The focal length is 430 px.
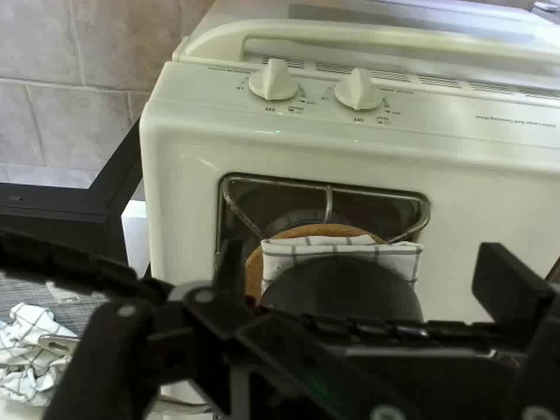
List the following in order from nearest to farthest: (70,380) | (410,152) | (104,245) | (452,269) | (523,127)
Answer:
(70,380), (410,152), (523,127), (452,269), (104,245)

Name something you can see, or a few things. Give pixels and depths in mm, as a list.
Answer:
- pot (343, 286): 365 mm

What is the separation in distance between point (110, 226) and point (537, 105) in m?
0.636

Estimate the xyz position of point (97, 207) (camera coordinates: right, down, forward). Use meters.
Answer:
(-0.307, -0.003, 0.721)

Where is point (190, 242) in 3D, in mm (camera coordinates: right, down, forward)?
(-99, 36, 472)

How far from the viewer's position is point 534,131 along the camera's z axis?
1.454ft

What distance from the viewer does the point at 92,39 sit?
1.184 metres

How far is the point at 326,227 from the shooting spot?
16.08 inches

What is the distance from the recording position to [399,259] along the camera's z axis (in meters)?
0.393

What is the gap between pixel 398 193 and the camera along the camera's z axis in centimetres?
43.4

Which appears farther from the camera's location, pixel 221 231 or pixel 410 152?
pixel 221 231

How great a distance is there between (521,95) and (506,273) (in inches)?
16.64

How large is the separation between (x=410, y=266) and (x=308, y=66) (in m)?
0.246

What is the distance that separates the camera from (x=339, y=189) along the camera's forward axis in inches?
16.93

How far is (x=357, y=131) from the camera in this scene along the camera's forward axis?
0.411 metres

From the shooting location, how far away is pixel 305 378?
0.080 metres

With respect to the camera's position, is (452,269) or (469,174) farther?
(452,269)

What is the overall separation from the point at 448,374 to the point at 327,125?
34.4 centimetres
